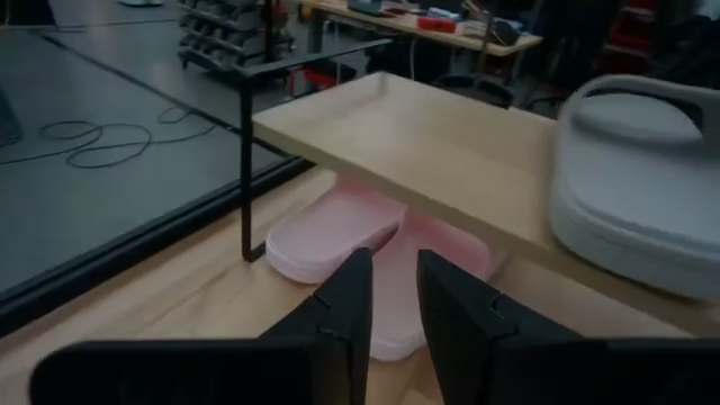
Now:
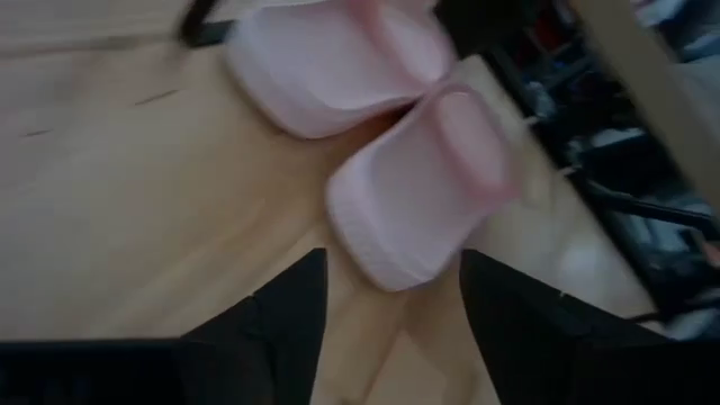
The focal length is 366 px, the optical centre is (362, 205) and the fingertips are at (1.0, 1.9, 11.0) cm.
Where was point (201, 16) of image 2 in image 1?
[249, 247]
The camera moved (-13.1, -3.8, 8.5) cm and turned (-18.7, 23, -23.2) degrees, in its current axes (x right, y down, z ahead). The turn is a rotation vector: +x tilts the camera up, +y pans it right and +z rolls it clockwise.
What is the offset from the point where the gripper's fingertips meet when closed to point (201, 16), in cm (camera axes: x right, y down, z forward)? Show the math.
Match in image 1: (249, 247)
Lens distortion: small
Corrected for the turn = (249, 247) rotated by (18.7, -23, 23.2) degrees = (64, 23)
Disparity in x = 64 - 201 = -137 px
Pixels from centre = 64 - 362 = -298 px
Depth = (focal length * move right - pixels from centre * move ahead) / disparity = (366 * (-13.1) - (-298) * 8.5) / (-137) = (-4794.6 - (-2533)) / (-137) = -2261.6 / (-137) = 16.5 cm
Right of the camera ~ -7.3 cm
Down from the camera ~ -8.7 cm
Offset = (right, down, depth) - fingertips = (-7.3, -8.7, 16.5) - (1.0, 1.9, 11.0) = (-8.3, -10.6, 5.5) cm
Between the fingers? no
